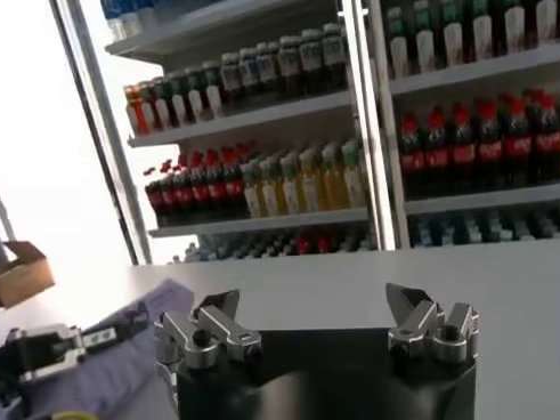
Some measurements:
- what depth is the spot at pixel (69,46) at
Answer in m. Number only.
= 1.32
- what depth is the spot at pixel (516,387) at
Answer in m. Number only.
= 0.31
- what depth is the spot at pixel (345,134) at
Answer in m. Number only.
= 1.46
